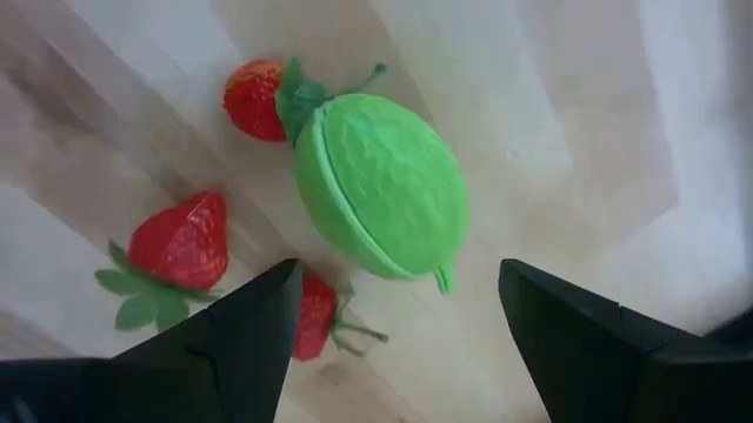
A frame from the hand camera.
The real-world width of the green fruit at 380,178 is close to 6 centimeters.
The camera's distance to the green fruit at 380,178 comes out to 11 centimeters.
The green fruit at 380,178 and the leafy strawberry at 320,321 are 7 centimeters apart.
